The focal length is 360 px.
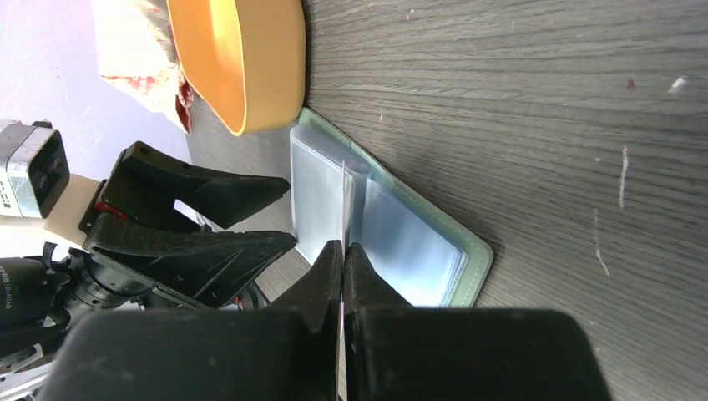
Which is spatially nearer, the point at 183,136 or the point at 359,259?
the point at 359,259

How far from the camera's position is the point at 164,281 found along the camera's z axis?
0.236 metres

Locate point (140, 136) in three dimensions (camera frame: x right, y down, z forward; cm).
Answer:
(-42.0, -13.7, 72.0)

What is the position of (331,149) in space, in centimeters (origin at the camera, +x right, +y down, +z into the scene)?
(-1.0, -3.1, 20.3)

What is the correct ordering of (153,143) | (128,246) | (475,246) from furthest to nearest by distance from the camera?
(153,143), (128,246), (475,246)

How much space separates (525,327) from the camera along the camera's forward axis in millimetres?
33

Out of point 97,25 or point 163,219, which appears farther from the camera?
point 97,25

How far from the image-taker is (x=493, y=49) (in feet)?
0.388

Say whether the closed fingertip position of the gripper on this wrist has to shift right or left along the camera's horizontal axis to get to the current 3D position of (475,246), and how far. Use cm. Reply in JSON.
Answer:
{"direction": "right", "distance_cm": 5.3}

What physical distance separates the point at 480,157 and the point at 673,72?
0.059 metres

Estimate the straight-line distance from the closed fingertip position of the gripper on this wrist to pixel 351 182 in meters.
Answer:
0.045

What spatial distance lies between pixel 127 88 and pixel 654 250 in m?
0.703

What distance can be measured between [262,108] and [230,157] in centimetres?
25.2

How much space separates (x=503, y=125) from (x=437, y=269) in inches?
2.65

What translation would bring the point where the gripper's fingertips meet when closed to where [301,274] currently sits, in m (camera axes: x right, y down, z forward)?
(-0.042, 0.047, 0.188)

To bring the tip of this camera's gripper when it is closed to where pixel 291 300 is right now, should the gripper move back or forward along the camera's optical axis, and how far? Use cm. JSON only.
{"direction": "back", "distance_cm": 6.4}

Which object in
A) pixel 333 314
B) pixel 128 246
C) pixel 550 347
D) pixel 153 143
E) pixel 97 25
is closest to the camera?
pixel 550 347

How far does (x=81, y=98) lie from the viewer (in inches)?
25.51

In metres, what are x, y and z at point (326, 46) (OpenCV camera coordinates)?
(-0.013, -0.088, 0.200)

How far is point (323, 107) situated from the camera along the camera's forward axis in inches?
8.72

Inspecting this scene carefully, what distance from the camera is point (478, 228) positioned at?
14.3 cm

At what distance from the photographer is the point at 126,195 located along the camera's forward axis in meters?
0.248

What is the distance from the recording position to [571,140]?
105mm

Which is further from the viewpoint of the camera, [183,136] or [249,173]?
[183,136]

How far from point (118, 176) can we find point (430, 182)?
0.218 m

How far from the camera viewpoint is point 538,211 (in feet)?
0.392

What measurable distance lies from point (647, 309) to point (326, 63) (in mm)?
181
